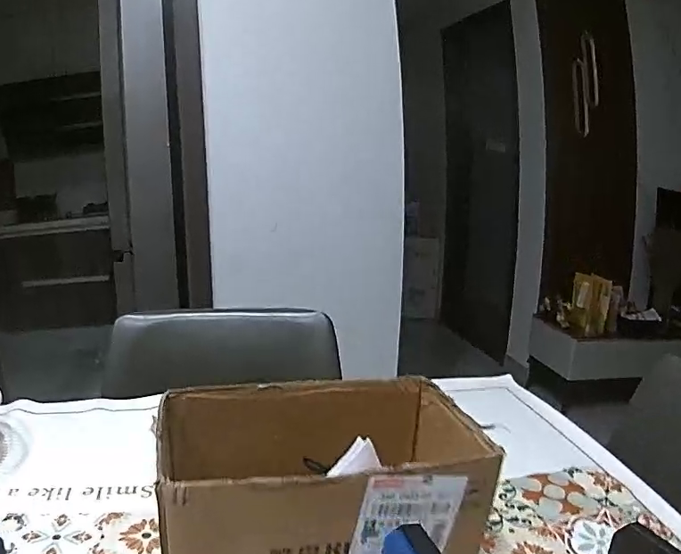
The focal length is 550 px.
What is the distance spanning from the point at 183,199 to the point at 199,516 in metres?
1.34

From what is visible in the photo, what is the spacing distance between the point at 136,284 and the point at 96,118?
6.858ft

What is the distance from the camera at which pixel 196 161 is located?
151.1 centimetres

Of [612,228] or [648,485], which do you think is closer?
[648,485]

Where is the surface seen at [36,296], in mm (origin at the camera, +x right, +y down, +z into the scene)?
(-1942, 76, 3153)

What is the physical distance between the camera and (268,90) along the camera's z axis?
4.990 ft

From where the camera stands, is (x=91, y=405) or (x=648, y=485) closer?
(x=648, y=485)

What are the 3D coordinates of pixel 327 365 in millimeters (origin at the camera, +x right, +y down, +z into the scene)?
(-20, 137, 855)

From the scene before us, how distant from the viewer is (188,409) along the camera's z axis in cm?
43.3

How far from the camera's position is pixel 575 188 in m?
2.69

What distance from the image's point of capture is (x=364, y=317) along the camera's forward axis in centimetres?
171.4

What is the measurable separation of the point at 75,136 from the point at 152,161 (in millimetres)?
2106

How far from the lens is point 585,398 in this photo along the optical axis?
2.52 meters

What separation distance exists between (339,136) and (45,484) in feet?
4.27

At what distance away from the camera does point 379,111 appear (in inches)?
63.59

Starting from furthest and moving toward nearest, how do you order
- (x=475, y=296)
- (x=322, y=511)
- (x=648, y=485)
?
(x=475, y=296) > (x=648, y=485) > (x=322, y=511)

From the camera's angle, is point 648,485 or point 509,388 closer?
point 648,485

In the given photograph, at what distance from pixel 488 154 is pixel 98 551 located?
10.630 ft

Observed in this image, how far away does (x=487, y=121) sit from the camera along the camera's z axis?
3242 millimetres

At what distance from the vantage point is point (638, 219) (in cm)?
281.9

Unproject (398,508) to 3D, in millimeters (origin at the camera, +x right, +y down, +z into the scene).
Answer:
(44, 148, 338)

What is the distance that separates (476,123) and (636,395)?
291.0 centimetres

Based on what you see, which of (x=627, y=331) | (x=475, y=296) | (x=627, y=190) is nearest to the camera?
(x=627, y=331)
